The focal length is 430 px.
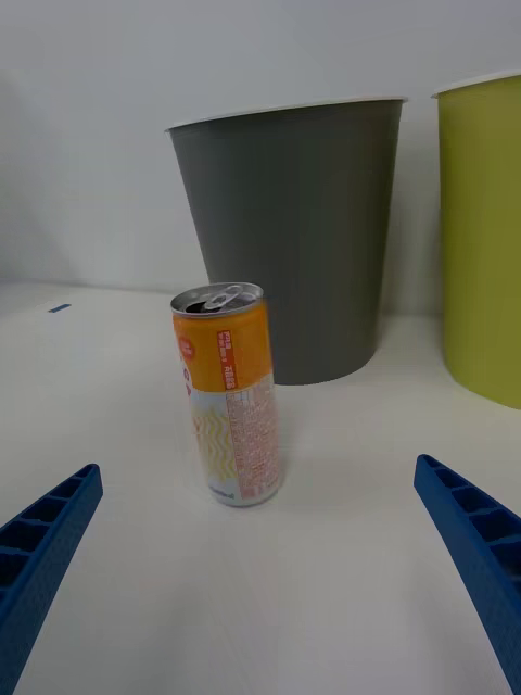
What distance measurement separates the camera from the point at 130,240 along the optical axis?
27.10 inches

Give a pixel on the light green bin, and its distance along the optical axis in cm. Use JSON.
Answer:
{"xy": [484, 234], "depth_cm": 29.7}

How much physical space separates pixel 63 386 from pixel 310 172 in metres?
0.33

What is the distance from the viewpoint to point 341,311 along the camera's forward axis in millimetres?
368

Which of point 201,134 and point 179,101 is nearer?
point 201,134

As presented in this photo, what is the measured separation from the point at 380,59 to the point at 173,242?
36.6 centimetres

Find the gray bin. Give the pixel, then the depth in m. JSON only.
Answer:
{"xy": [291, 236], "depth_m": 0.325}

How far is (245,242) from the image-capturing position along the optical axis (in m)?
0.34

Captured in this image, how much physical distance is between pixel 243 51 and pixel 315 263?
0.29 meters

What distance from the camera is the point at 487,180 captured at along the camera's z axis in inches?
10.99

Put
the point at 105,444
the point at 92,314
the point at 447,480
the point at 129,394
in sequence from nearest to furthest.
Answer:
1. the point at 447,480
2. the point at 105,444
3. the point at 129,394
4. the point at 92,314

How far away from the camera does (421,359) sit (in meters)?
0.42

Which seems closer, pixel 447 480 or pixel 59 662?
pixel 447 480

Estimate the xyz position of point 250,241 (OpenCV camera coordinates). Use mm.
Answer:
(-7, -84, 335)

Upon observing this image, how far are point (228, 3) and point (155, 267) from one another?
36.5cm

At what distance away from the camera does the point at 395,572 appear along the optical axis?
0.721 ft

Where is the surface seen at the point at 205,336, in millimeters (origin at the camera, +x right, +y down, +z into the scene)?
(-27, -6, 215)

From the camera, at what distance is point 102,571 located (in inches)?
9.41

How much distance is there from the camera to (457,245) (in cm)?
32.6
